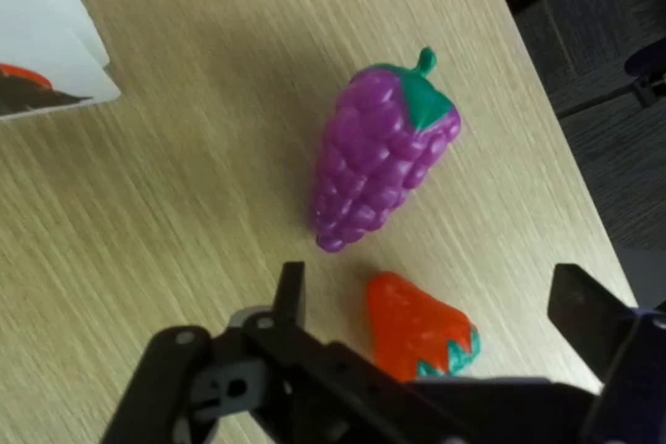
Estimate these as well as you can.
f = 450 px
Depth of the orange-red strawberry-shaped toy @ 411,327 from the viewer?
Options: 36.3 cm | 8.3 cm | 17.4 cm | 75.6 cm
17.4 cm
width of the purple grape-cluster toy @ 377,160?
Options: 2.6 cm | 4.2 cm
4.2 cm
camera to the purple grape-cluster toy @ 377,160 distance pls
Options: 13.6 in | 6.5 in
6.5 in
